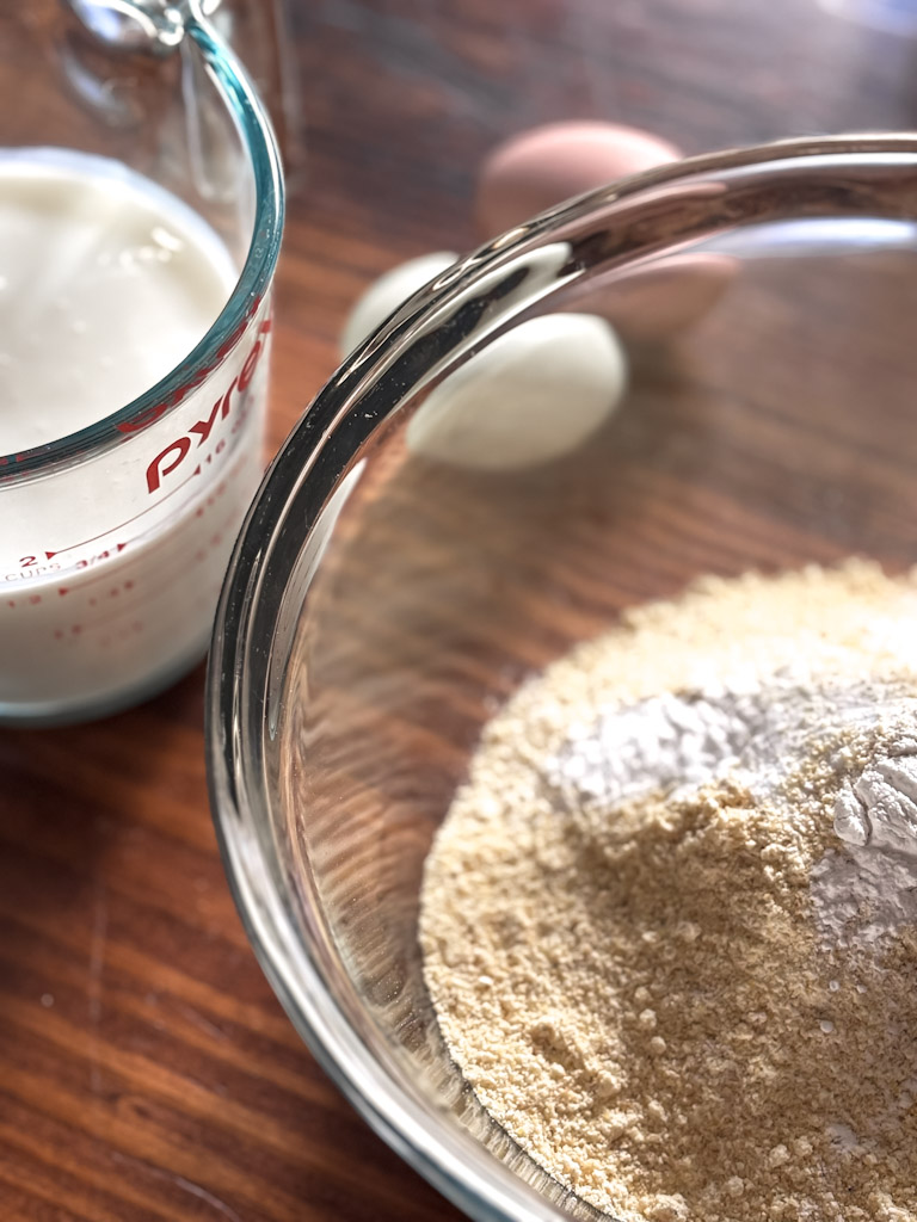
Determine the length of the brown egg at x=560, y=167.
The span of the brown egg at x=560, y=167 along its longest direction is 5.0 centimeters.
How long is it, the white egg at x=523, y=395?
The overall length of the white egg at x=523, y=395 works out to 5.8 centimeters.
